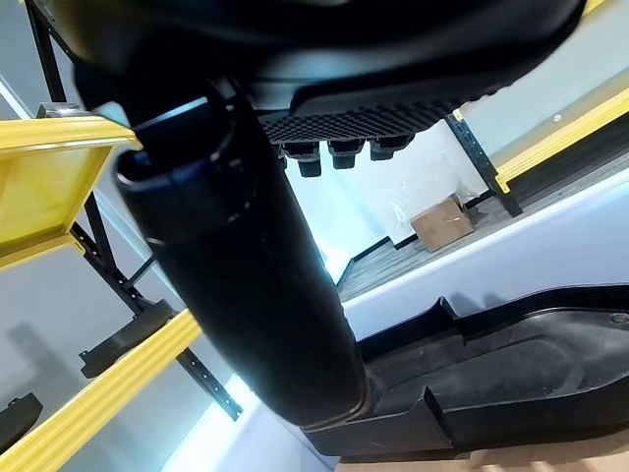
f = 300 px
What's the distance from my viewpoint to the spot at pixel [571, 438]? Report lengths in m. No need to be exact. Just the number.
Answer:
0.14
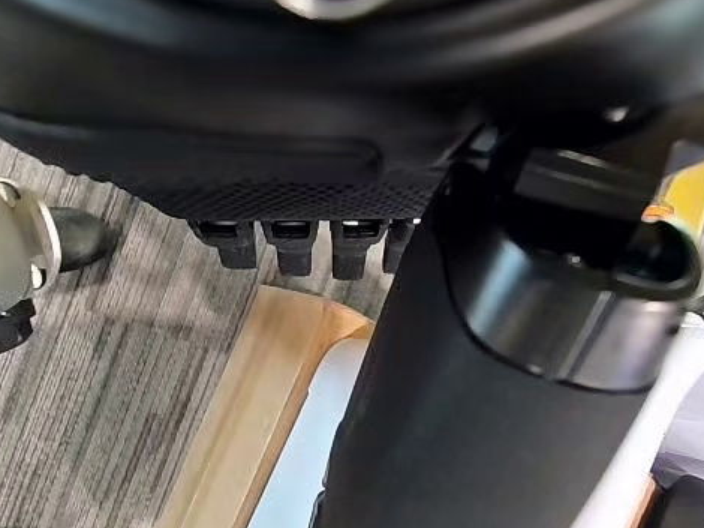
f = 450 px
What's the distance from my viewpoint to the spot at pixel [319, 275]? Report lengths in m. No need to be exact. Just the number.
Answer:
0.63
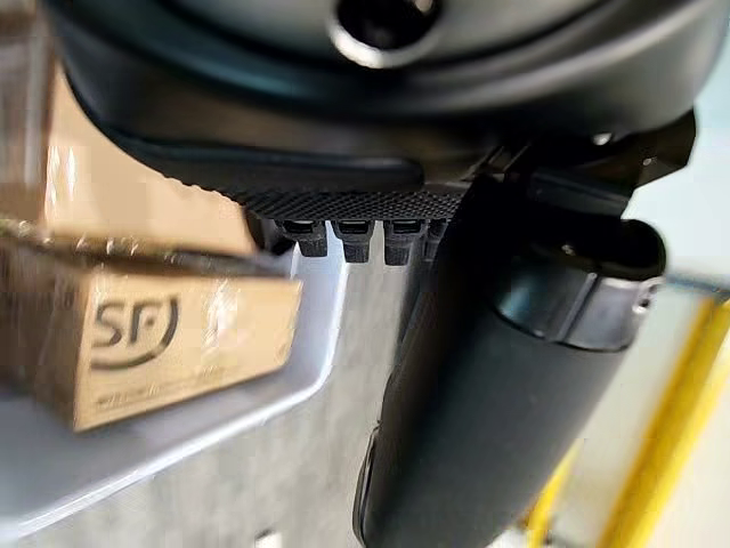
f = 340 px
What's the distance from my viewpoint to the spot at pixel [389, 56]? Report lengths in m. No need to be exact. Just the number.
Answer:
0.04
